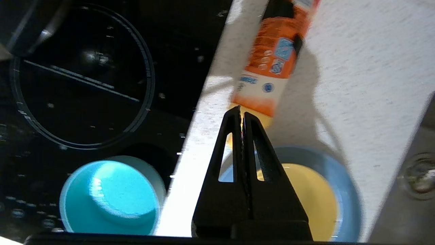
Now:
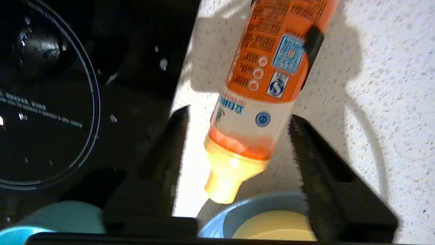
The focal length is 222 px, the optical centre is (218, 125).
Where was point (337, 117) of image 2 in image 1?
[315, 98]
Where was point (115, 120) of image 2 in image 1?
[163, 96]
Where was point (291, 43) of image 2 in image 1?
[285, 42]
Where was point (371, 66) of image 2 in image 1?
[335, 64]
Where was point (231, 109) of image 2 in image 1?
[248, 81]
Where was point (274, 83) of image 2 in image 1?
[276, 65]
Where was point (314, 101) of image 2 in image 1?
[299, 86]
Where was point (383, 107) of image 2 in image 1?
[345, 91]
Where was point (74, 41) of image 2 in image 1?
[140, 42]
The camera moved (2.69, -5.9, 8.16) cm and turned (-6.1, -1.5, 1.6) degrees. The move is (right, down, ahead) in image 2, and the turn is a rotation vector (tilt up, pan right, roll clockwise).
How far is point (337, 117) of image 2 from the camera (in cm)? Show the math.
Same point in image 1: (315, 98)
Lens distortion: small
With the camera's turn undone = (315, 98) rotated by (6.1, 1.5, -1.6) degrees = (323, 70)
Shift in y = 70 - 117 = -47 px
Pixels from centre = 70 - 125 = -55 px
Depth = (focal length * move down - pixels from centre * move ahead) / shift = (222 * (-5.9) - (-55) * 8.16) / (-47) = (-1309.8 - (-448.8)) / (-47) = -861 / (-47) = 18.3 cm
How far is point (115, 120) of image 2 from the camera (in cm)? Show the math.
Same point in image 1: (163, 96)
Lens distortion: small
With the camera's turn undone = (163, 96) rotated by (6.1, 1.5, -1.6) degrees = (167, 73)
Shift in x = 167 - 115 = 52 px
Pixels from centre = 167 - 218 = -51 px
Depth = (focal length * move right - pixels from centre * move ahead) / shift = (222 * 2.69 - (-51) * 8.16) / 52 = (597.18 - (-416.16)) / 52 = 1013.34 / 52 = 19.5 cm
